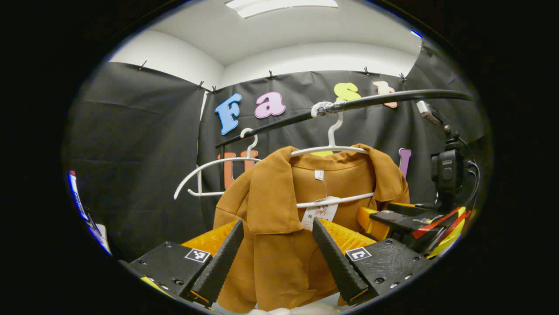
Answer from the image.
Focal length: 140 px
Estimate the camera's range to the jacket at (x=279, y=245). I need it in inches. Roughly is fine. 7 inches or so.
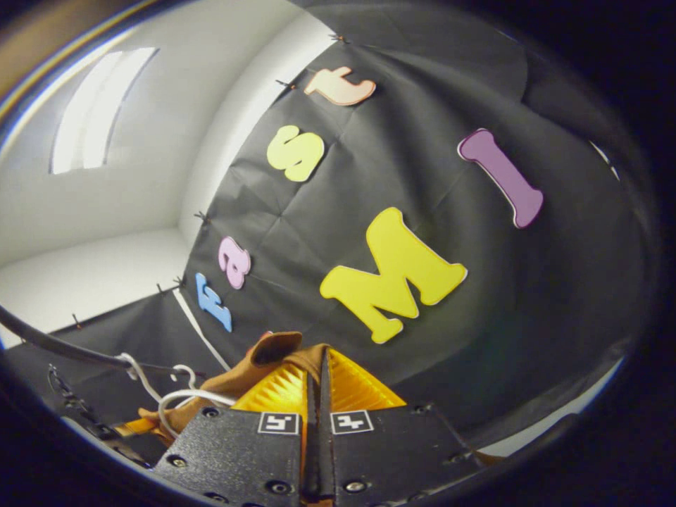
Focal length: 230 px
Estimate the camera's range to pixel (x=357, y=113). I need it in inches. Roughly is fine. 23 inches or so.
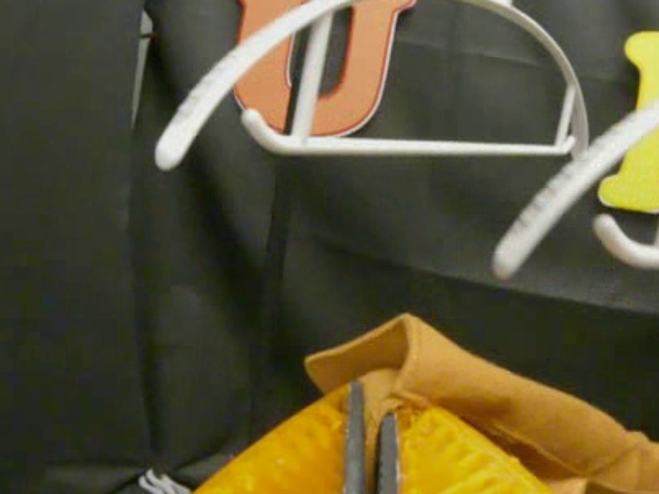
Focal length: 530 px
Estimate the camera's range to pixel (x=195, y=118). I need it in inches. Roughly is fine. 6 inches or so.
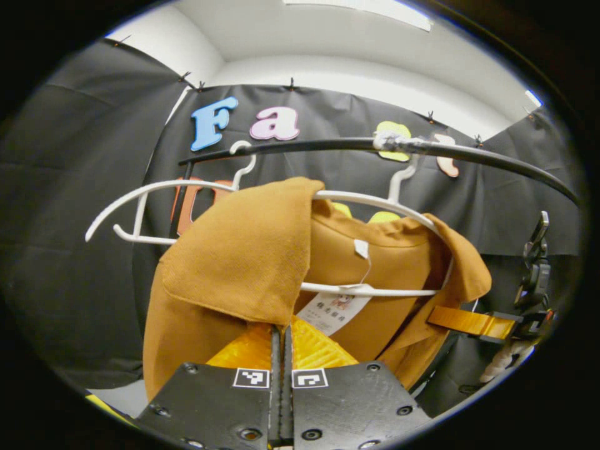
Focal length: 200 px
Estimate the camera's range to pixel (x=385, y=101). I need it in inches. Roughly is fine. 31 inches or so.
